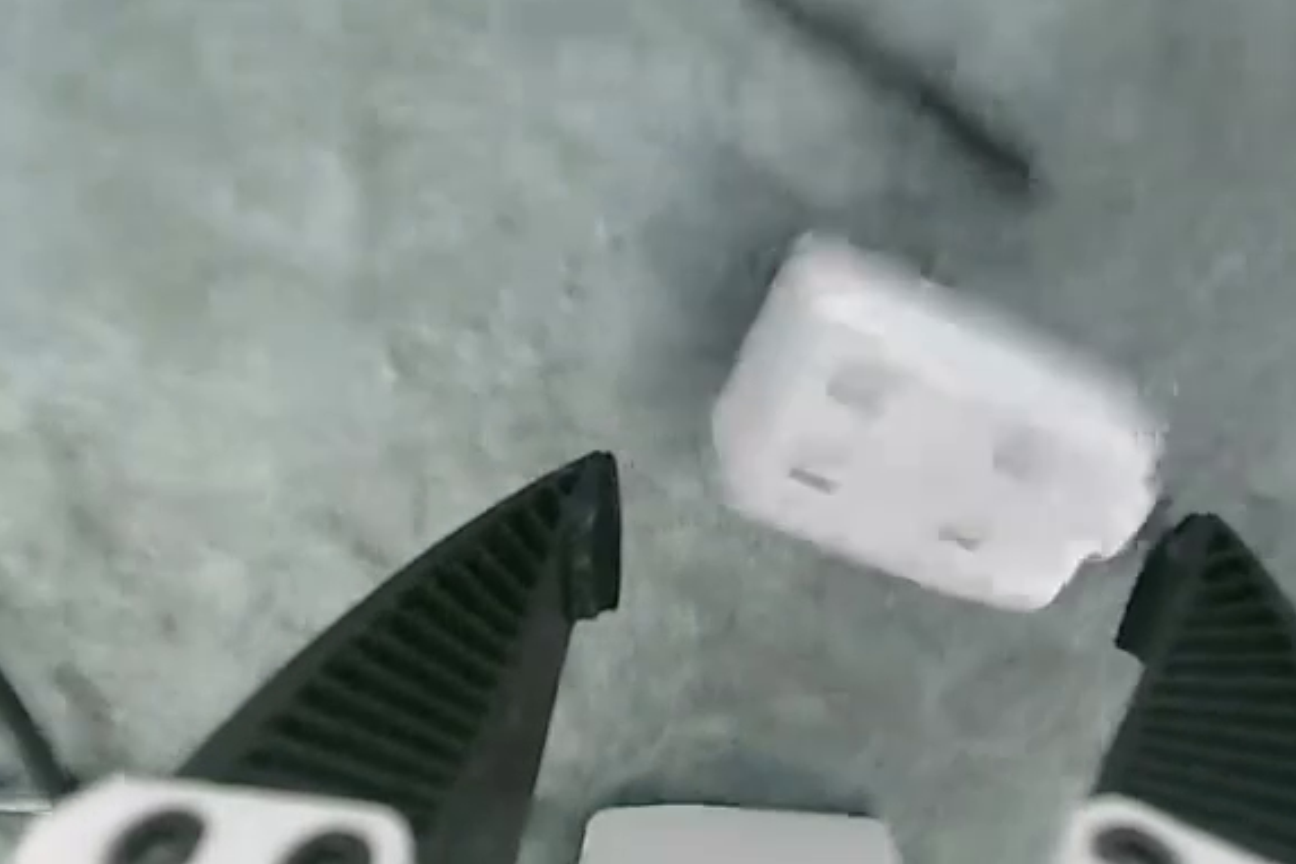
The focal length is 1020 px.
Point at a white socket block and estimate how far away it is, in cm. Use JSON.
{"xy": [901, 426], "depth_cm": 12.0}
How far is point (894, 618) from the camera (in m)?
0.150
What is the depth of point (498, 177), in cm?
12.7
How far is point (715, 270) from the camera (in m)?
0.133
